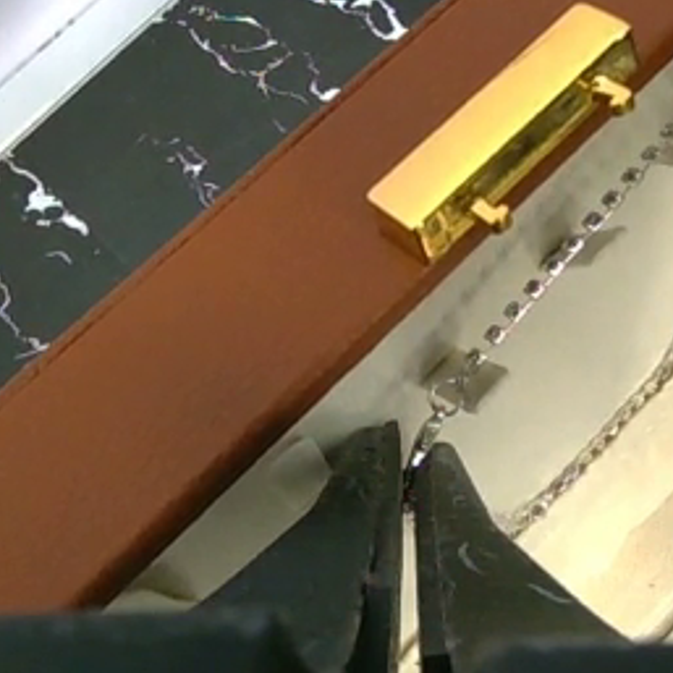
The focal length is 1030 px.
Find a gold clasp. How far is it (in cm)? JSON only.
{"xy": [504, 134], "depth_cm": 10.5}
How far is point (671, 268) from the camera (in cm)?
19.2
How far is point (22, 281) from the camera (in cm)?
34.4
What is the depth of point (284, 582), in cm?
8.9
